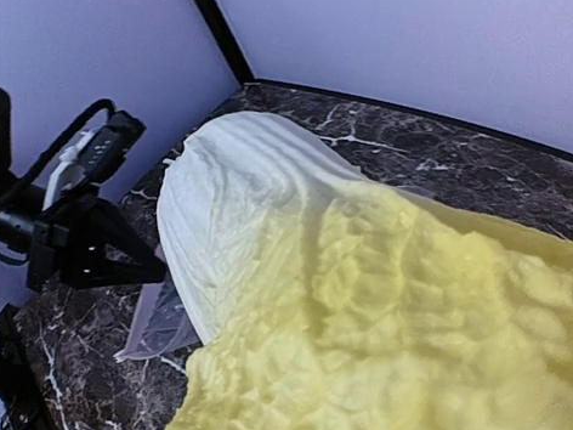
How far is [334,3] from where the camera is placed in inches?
23.53

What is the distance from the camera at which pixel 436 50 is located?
53.6 cm

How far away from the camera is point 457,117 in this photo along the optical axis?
60.1cm

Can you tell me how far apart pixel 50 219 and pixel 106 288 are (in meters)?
0.39

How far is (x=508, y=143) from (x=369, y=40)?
0.27m

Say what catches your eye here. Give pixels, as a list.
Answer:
- cabbage [400,326]

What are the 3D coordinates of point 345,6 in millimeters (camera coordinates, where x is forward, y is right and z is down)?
(590, 91, -325)

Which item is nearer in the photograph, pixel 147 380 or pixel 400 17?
pixel 147 380

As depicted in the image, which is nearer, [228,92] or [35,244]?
[35,244]

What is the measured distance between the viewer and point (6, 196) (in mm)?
278

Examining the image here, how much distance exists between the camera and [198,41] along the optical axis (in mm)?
833

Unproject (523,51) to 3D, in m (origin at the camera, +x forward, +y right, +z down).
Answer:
(0.434, 0.295, -0.206)

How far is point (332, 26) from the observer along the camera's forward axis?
64.3cm

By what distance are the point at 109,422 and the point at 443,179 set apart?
1.760ft

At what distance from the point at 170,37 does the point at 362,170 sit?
507 mm

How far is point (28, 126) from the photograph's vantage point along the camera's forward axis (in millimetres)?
645

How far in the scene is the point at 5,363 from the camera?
52.9 centimetres

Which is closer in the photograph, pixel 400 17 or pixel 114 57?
pixel 400 17
